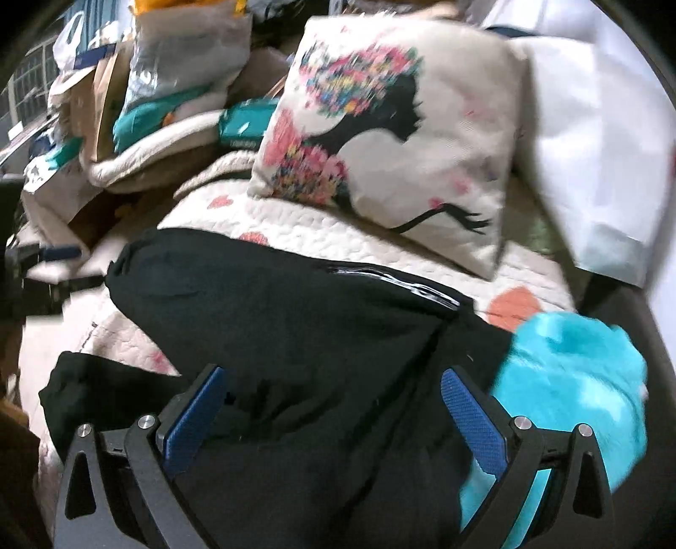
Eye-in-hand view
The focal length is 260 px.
> Locate the quilted bedspread and estimate the distance from the camera (inches). If something is missing from the image, reply None.
[338, 240], 12.8 inches
